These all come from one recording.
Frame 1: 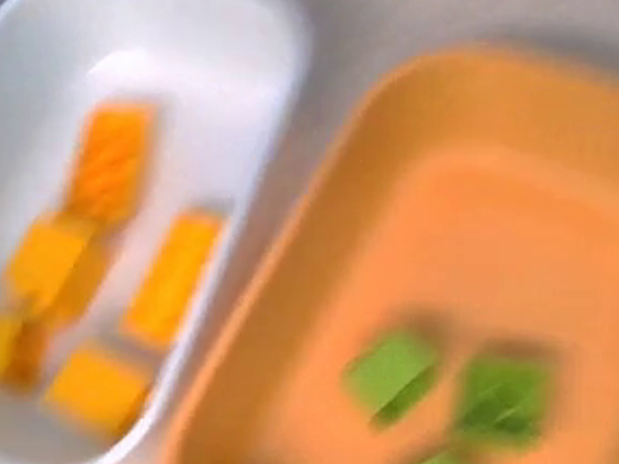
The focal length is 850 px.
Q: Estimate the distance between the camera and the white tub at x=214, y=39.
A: 43.4 centimeters
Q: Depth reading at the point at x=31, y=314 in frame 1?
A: 38.1 centimeters
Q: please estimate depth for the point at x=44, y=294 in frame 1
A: 38.0 centimeters
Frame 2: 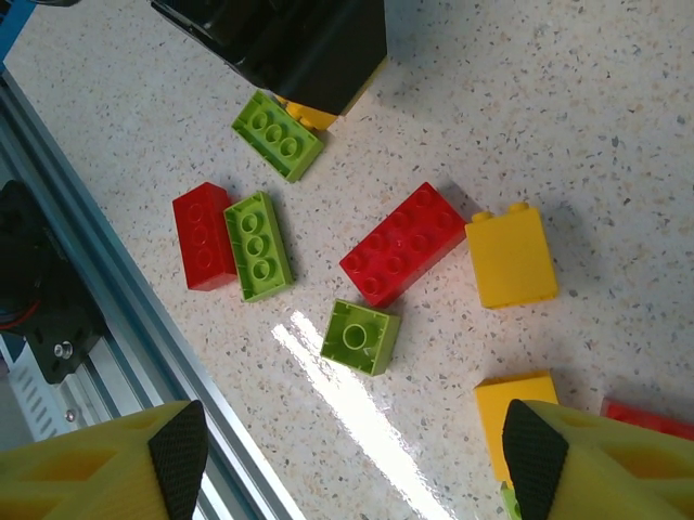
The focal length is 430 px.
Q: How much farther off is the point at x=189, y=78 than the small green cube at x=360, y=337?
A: 10.5 centimeters
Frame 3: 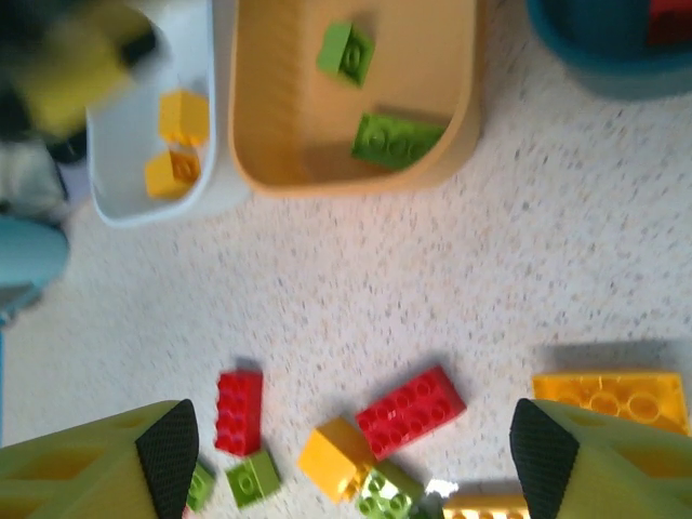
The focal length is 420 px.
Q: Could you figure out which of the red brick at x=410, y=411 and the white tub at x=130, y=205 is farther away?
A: The white tub
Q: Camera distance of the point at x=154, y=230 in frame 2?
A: 32.0 centimeters
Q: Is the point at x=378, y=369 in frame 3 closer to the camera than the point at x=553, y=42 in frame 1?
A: Yes
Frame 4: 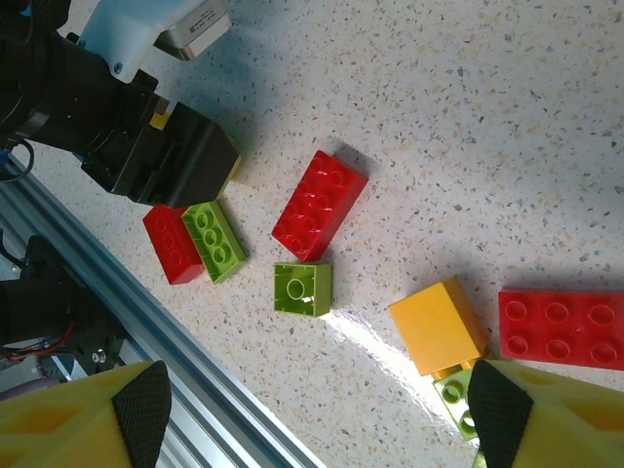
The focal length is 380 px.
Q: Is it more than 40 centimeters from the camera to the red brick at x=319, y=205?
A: No
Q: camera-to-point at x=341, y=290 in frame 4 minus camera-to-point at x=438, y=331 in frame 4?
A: 6.2 centimeters
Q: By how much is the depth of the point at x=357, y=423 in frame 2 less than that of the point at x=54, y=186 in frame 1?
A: 21.0 centimeters
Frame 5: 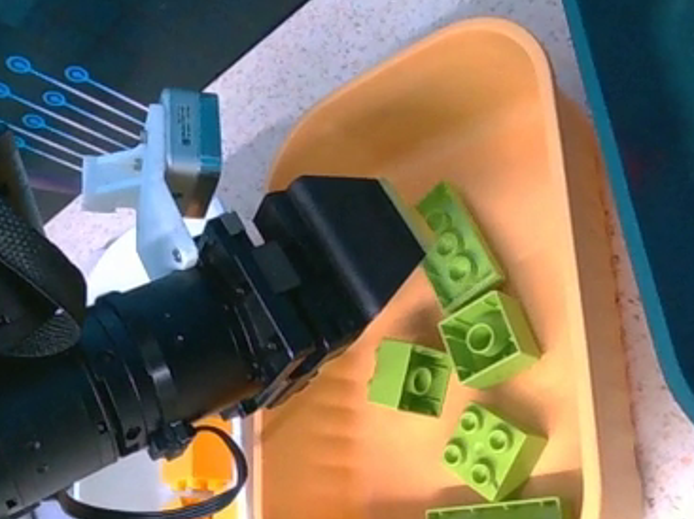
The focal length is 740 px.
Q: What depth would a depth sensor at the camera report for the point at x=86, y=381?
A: 23.3 centimeters
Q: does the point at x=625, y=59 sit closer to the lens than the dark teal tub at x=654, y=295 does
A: No
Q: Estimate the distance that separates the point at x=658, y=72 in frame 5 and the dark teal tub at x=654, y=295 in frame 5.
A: 12.3 centimeters
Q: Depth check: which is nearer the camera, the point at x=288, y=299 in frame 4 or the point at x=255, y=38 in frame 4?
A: The point at x=288, y=299 in frame 4
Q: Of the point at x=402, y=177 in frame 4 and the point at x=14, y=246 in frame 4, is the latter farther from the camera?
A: Yes
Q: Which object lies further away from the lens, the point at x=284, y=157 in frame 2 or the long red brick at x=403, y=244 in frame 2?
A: The point at x=284, y=157 in frame 2
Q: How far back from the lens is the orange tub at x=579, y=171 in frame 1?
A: 39.1 centimeters
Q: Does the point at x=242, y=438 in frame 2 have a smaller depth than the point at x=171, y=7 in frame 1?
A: Yes
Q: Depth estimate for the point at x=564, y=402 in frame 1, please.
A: 35.3 centimeters
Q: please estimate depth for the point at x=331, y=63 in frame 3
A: 28.0 centimeters
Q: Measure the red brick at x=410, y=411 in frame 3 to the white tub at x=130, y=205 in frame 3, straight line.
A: 29.8 centimeters
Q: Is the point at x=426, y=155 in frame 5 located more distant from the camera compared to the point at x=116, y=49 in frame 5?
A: No
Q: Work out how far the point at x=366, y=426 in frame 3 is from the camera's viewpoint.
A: 26.9 centimeters
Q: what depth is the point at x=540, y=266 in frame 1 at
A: 38.1 centimeters
